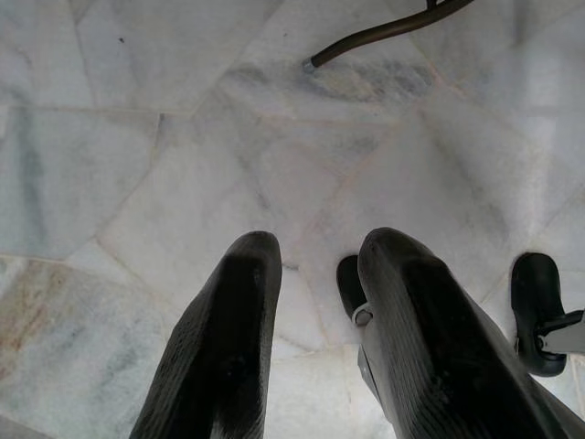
Query: What depth does the camera see the point at (451, 90) at (millimeters)?
Result: 671
Query: Now find how far the point at (362, 40) is from the point at (451, 90). (in millimeters)
Result: 194
Query: does the point at (279, 146) sit closer to the lens than the point at (362, 40) does
Answer yes or no.
Result: no
